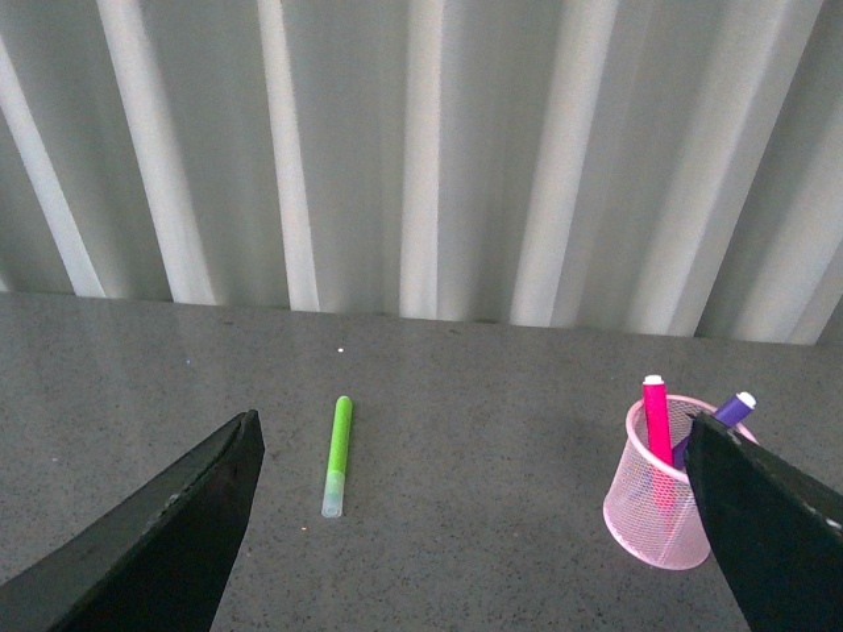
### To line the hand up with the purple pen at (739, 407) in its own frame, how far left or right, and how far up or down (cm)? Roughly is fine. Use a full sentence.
The alignment correction needed for the purple pen at (739, 407) in the gripper frame is 21 centimetres to the right and 16 centimetres down.

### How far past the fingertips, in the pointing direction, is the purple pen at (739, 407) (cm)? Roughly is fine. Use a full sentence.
Along where the gripper points, the separation between its tips and the purple pen at (739, 407) is 20 centimetres.

